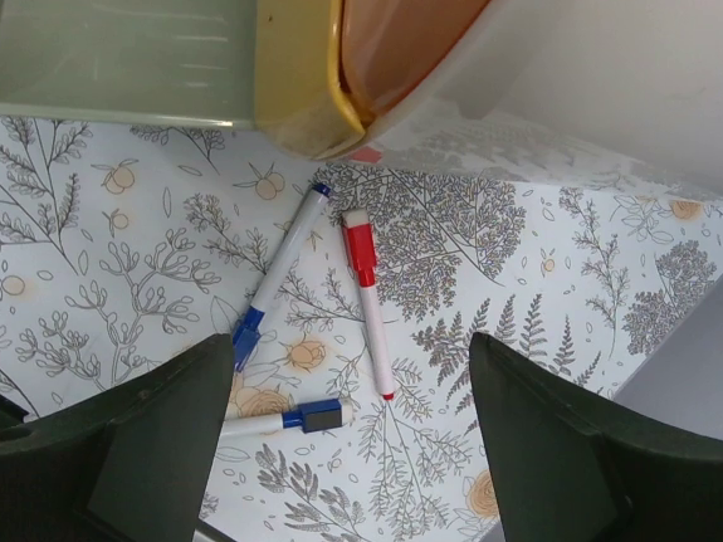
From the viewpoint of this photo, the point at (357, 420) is 292 mm away.
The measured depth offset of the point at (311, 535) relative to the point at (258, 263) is 47 mm.
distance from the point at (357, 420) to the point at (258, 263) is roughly 112 mm
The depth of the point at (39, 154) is 212 mm.
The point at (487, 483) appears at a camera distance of 335 mm.
